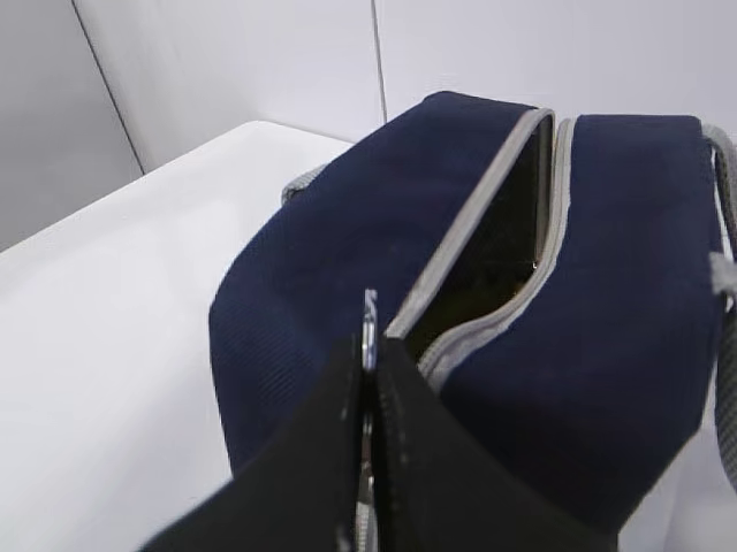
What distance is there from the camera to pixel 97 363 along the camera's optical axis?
1.553 ft

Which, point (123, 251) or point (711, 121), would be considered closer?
point (711, 121)

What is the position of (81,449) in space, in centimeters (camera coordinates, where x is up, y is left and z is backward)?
(-13.9, 20.8, -40.9)

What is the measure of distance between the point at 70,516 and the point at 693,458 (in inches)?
15.45

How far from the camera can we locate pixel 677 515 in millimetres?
321

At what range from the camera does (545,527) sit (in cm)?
5.9

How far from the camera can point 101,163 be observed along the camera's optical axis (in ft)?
3.460

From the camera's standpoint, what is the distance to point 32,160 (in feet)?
3.116

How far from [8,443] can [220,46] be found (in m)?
0.558

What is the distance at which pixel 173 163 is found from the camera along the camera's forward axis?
0.740m

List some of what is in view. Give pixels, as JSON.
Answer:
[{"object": "zipper", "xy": [553, 236]}, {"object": "bag", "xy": [334, 252]}]

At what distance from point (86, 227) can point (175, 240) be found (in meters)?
0.127

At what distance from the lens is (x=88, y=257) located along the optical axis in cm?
59.9

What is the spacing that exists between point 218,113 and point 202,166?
17.9cm

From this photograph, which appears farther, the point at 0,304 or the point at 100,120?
the point at 100,120

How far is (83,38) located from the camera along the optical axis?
0.964 meters

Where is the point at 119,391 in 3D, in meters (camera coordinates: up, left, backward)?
(-0.107, 0.197, -0.446)

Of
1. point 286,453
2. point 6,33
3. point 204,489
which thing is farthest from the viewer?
point 6,33
